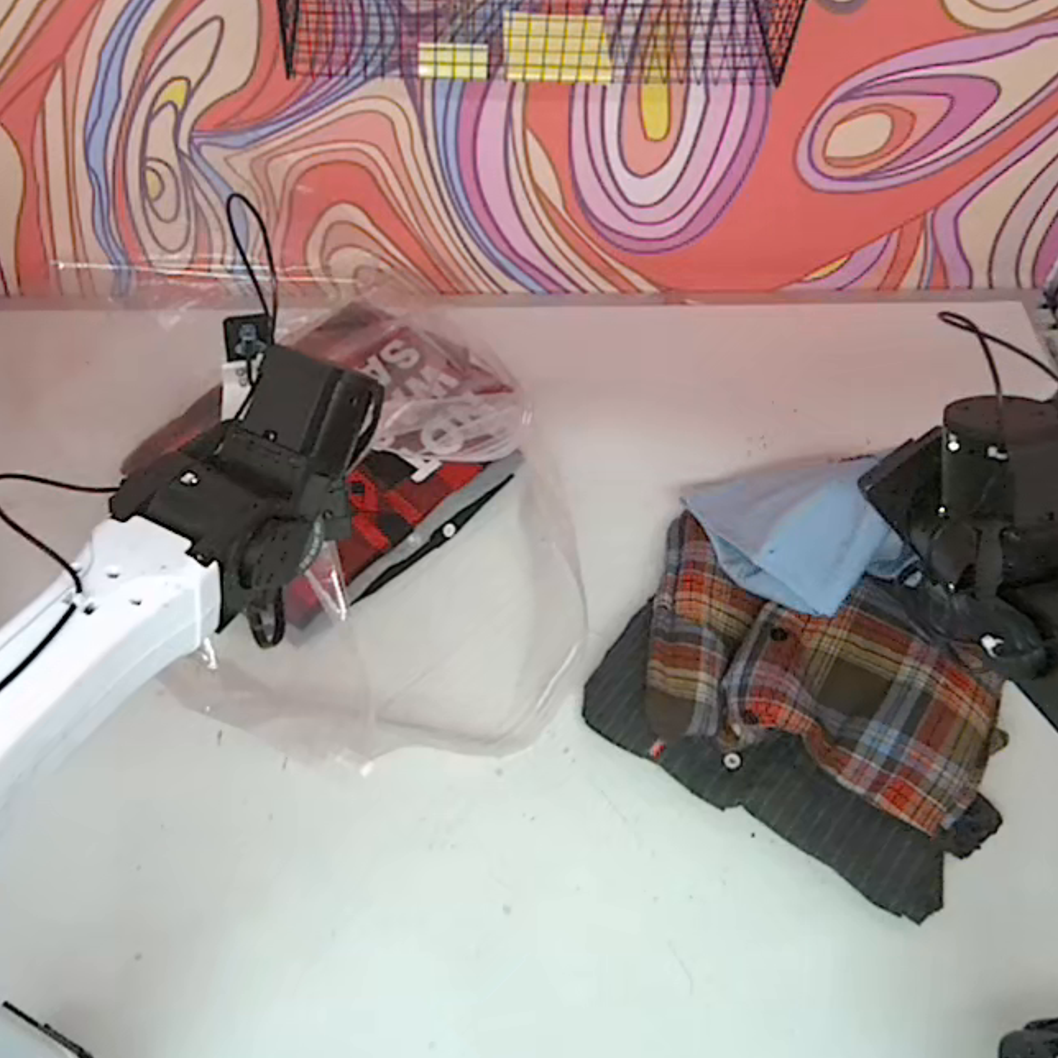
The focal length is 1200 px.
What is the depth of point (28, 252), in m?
1.219
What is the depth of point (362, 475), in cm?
103.1
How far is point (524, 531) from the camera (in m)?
1.053
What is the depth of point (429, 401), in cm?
107.3
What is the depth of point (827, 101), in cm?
110.8
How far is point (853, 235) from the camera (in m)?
1.218
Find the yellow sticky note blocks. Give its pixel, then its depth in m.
(551, 48), 0.840 m
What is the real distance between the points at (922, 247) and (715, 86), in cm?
30.8
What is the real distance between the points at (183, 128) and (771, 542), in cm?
64.5
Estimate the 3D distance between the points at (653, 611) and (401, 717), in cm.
21.5
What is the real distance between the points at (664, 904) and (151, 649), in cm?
48.6
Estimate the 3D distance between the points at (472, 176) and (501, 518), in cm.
33.8
